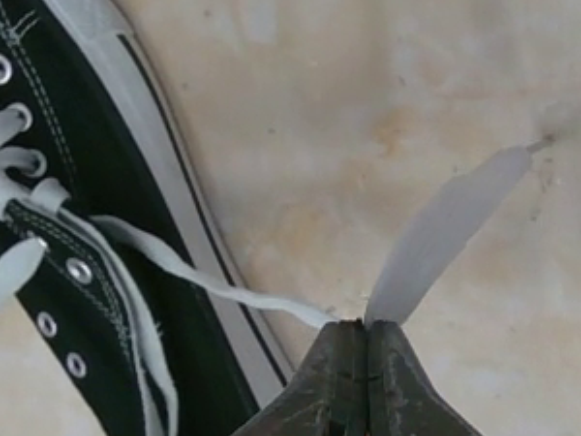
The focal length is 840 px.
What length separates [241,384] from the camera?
26.7cm

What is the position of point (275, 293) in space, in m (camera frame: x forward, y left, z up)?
(0.285, 0.004, -0.025)

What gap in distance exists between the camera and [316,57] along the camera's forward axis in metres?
0.26

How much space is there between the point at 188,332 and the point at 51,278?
0.157 ft

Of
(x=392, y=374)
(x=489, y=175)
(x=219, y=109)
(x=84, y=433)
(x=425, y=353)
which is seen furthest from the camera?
(x=84, y=433)

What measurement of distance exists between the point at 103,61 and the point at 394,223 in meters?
0.10

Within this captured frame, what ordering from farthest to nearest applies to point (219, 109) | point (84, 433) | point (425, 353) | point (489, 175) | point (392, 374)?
point (84, 433) > point (219, 109) > point (425, 353) > point (489, 175) > point (392, 374)

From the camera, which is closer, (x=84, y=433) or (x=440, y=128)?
(x=440, y=128)

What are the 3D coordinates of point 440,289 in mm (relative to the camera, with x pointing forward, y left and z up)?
(253, -46, -22)

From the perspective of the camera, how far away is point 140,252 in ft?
0.88

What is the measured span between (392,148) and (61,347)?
5.11 inches

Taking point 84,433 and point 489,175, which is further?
point 84,433

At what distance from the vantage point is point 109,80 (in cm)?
27.2

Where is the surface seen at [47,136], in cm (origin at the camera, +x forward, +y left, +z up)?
(27.7, 7.6, 2.6)

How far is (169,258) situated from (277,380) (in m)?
0.06

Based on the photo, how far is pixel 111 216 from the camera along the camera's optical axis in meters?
0.27

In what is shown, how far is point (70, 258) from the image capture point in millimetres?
266

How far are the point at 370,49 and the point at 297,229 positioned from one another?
64 mm

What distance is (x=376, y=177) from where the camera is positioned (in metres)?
0.26

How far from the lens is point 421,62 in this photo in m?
0.24

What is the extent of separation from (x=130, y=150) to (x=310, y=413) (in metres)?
0.18

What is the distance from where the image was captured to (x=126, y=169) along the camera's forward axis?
270mm

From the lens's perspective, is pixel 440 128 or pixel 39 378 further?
pixel 39 378
